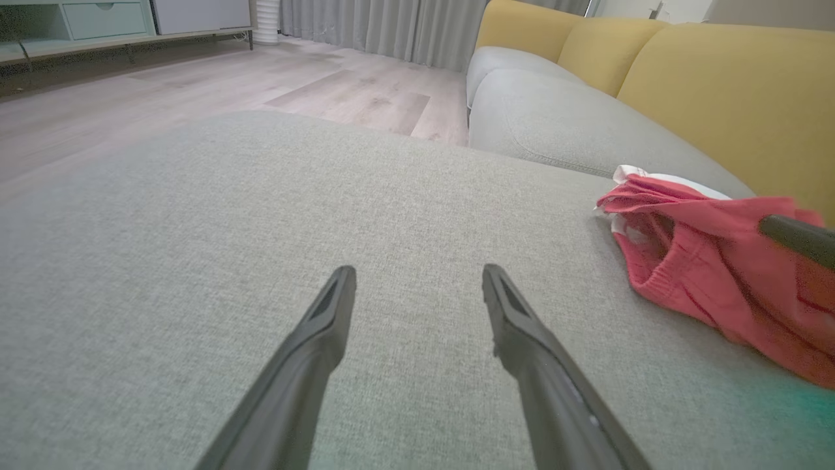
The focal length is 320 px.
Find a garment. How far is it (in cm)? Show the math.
Pixel: (711, 261)
Opposite edges: (702, 321), (765, 197)
Size in pixels = sqrt((765 - 702)^2 + (321 - 197)^2) = 139 px
Real size ≈ 7.9 cm
Depth = focal length * real size / size in pixels = 320 * 7.9 / 139 = 18.2 cm
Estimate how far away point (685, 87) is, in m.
0.97
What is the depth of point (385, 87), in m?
2.16
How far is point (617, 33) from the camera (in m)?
1.50
